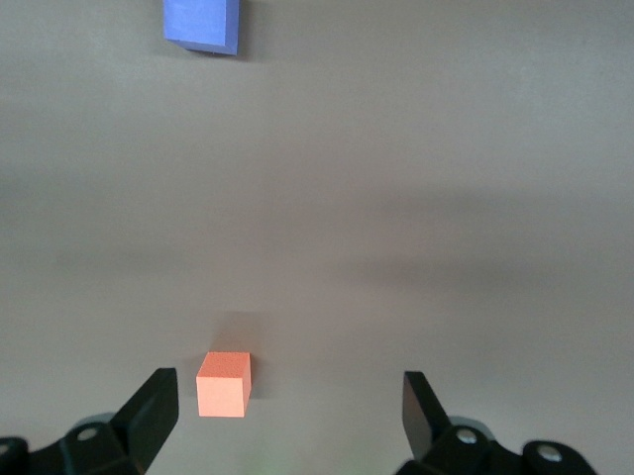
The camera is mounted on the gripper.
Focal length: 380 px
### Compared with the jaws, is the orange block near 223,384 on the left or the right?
left

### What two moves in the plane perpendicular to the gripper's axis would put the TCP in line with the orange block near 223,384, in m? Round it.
left: 0.11 m and down: 0.17 m

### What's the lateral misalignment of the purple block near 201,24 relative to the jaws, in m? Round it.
left: 0.10 m

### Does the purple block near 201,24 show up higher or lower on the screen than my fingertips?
higher

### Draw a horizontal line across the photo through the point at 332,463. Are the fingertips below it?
no

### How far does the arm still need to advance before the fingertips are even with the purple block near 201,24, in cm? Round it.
23 cm

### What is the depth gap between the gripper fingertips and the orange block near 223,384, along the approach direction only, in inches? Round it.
13 in

